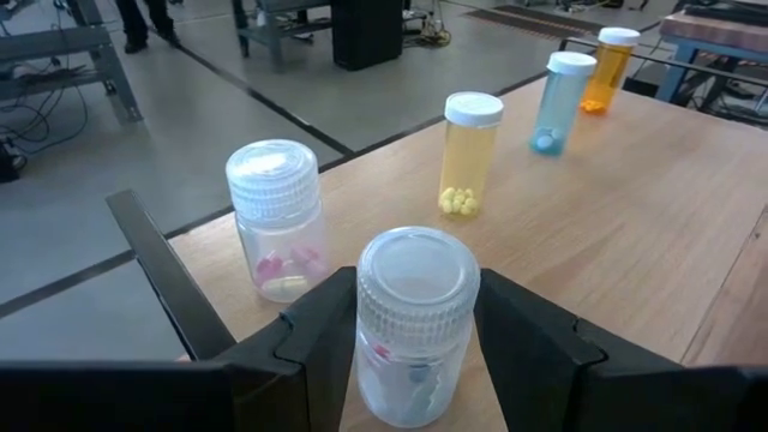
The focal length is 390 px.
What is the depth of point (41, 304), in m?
1.327
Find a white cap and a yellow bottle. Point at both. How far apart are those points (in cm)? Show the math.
White cap: at (473, 107), depth ≈ 17.7 cm
Yellow bottle: at (617, 37), depth ≈ 28.3 cm
Offset across the image ≈ 15.4 cm
Depth offset = 28.3 - 17.7 = 10.6 cm
Total distance = sqrt(offset across the image^2 + depth offset^2) = sqrt(15.4^2 + 10.6^2) = 18.7 cm
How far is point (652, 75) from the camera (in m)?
1.629
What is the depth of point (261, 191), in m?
0.126
